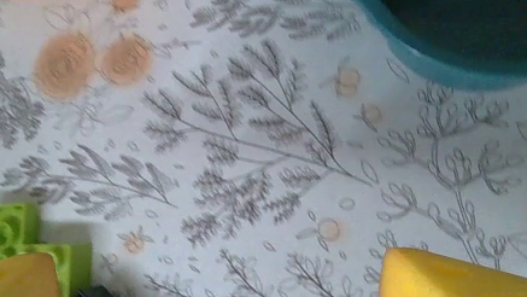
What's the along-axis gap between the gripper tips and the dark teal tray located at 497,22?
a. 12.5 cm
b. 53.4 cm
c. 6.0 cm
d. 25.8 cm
a
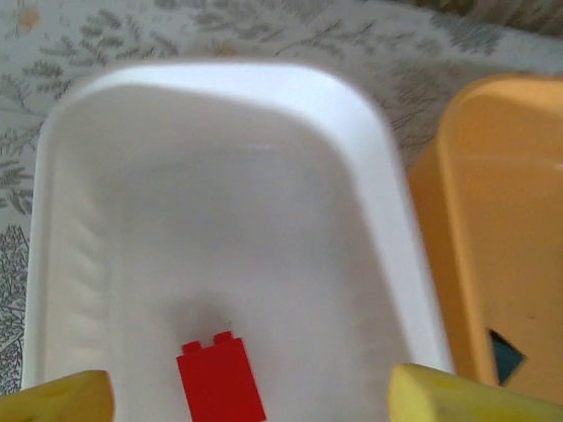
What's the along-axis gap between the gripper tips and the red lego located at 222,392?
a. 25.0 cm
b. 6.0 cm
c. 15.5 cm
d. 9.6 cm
b
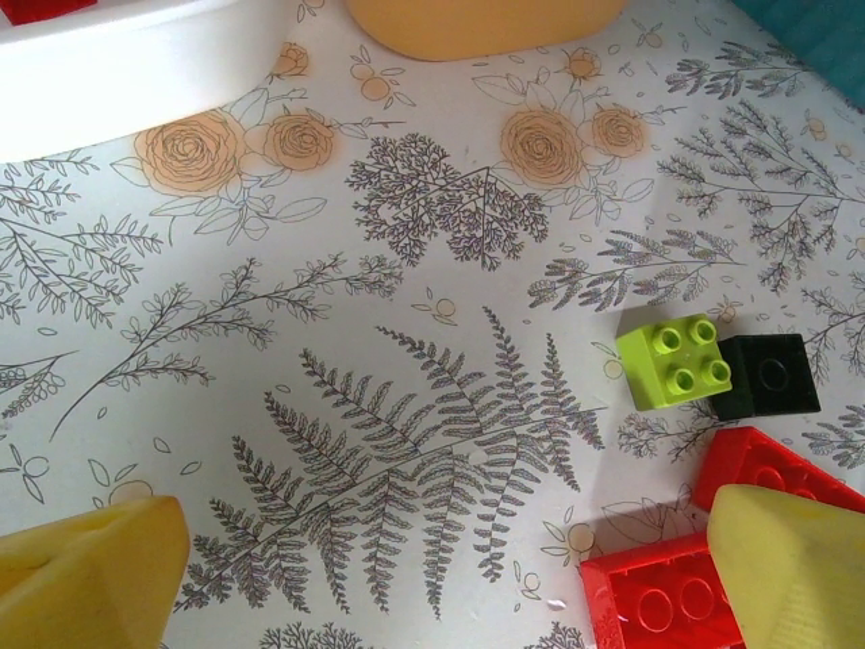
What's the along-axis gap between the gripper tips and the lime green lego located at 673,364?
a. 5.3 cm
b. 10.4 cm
b
